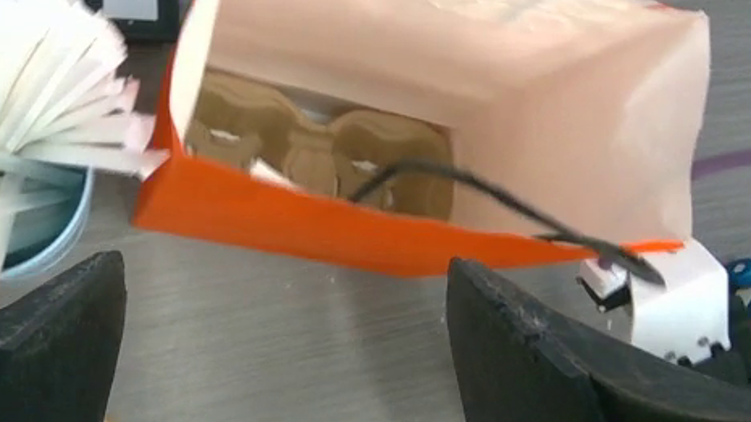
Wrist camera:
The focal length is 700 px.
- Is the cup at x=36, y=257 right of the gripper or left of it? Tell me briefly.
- left
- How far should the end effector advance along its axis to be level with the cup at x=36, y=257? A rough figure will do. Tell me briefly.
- Approx. 96 mm.
